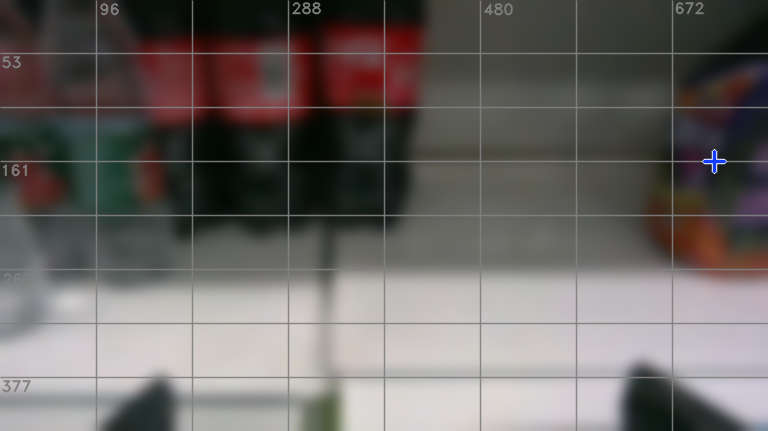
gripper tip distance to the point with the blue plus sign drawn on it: 0.37m.
